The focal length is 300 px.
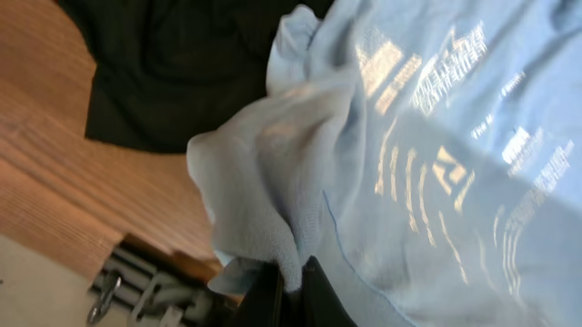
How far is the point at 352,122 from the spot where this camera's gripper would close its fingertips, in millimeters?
221

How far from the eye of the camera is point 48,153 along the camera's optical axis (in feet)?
1.02

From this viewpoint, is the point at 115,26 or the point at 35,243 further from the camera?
the point at 35,243

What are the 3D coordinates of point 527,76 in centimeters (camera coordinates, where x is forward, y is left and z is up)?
(33.8, -27.3, 10.1)

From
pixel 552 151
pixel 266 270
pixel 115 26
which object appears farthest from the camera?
pixel 552 151

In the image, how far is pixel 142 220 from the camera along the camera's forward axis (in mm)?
324

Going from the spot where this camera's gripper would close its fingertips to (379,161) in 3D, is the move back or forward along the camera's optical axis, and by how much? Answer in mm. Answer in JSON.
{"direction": "forward", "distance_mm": 220}

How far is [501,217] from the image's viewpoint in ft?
1.13

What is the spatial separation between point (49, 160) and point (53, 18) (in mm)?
147

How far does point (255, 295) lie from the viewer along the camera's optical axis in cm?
6.6

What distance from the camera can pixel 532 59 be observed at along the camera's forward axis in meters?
0.34

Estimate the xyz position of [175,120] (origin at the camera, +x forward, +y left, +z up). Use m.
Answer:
(0.304, 0.120, 0.045)

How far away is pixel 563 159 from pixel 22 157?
24.09 inches

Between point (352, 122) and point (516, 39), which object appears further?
point (516, 39)

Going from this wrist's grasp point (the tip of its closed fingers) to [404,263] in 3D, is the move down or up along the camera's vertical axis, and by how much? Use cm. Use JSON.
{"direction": "down", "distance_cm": 7.4}

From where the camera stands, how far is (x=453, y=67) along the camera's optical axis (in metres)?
0.33

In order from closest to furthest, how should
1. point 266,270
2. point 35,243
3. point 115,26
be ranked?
point 266,270 < point 115,26 < point 35,243

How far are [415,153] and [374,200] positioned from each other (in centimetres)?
7.0

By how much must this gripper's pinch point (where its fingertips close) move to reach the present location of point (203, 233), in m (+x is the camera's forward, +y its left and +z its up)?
(0.234, 0.098, -0.044)

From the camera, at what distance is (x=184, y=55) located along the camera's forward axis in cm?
29.2

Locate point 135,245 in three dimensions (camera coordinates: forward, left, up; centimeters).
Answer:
(32.4, 17.4, -9.0)

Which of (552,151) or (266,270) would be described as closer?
(266,270)

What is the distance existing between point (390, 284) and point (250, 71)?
10.64 inches

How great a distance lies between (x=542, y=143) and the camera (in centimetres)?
34.5

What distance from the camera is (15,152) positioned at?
0.31 meters

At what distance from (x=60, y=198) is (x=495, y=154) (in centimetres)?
48.9

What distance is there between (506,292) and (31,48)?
594 millimetres
